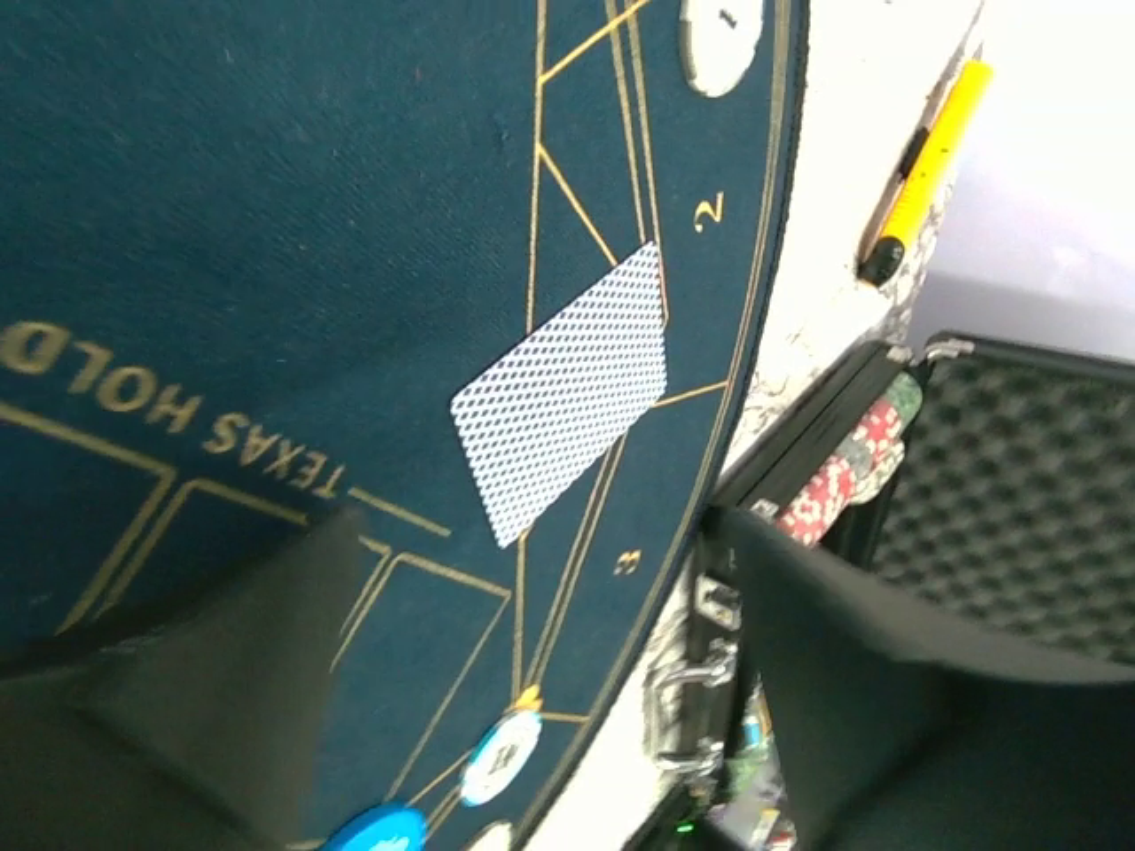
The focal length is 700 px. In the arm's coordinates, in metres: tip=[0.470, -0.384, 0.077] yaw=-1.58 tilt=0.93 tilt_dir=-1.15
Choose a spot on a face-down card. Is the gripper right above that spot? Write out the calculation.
Face-down card: pixel (564, 390)
Spot straight below the gripper: (415, 455)
Error right in the image ≈ 0.056 m
Error up in the image ≈ -0.003 m
Image right, in the arm's axes = (cos(yaw), sin(yaw)) = (cos(-1.58), sin(-1.58)) = (-0.009, -1.000)
Image up, in the arm's axes = (-sin(yaw), cos(yaw)) = (1.000, -0.009)
Move = error right × image right + error up × image up = 0.056 × (-0.009, -1.000) + (-0.003) × (1.000, -0.009) = (-0.004, -0.056) m
Goal = tip + move = (0.470, -0.384) + (-0.004, -0.056) = (0.466, -0.440) m
Length of the move = √((-0.004)² + (-0.056)²) = 0.056 m
Lined up (within 0.02 m)? 0.056 ≥ 0.02, so no
